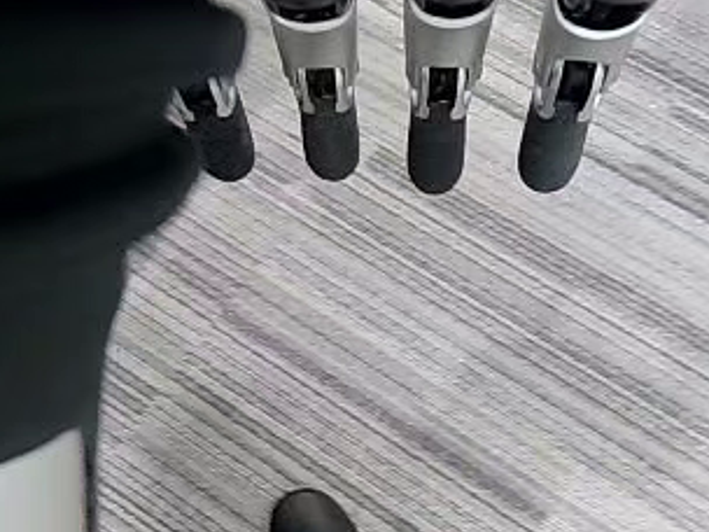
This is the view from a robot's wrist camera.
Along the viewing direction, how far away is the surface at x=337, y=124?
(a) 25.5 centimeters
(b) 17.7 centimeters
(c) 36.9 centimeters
(b)
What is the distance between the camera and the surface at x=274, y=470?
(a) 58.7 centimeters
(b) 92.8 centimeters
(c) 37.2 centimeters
(a)
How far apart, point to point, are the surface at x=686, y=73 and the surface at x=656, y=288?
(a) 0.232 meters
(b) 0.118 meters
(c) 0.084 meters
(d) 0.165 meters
(a)
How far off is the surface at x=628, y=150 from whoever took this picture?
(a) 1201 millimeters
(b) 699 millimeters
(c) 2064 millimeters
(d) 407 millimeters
(b)
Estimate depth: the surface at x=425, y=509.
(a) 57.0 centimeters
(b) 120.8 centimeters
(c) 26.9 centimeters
(a)
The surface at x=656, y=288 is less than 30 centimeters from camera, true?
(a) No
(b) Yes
(a)
